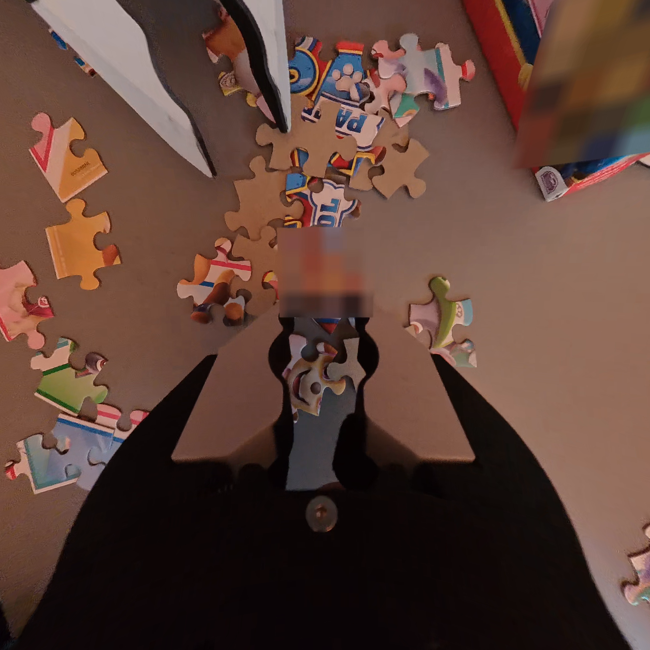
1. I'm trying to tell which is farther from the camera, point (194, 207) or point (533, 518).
point (194, 207)
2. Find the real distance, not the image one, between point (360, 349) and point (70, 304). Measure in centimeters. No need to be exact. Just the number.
18
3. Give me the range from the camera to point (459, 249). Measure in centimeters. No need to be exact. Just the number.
15
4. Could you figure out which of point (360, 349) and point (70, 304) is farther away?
point (70, 304)
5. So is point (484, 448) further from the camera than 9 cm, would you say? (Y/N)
N
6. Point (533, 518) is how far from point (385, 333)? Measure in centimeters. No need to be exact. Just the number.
6
